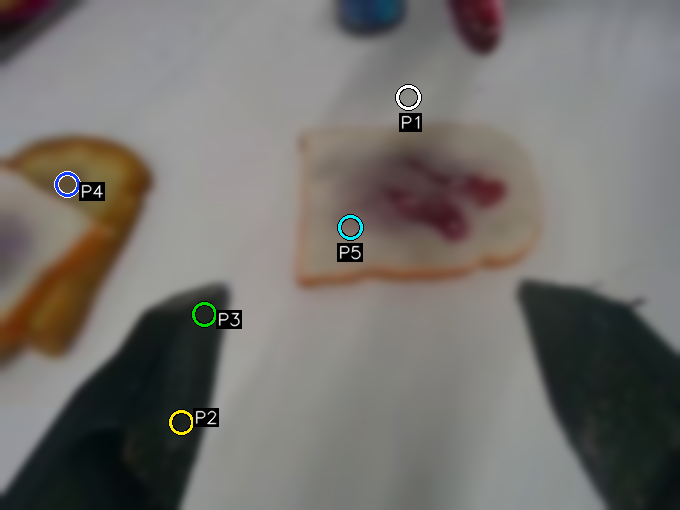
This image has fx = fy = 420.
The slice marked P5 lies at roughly 224 millimetres from the camera.
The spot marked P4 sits 247 millimetres from the camera.
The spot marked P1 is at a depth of 278 millimetres.
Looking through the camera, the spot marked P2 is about 73 millimetres away.
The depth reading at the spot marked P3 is 86 millimetres.
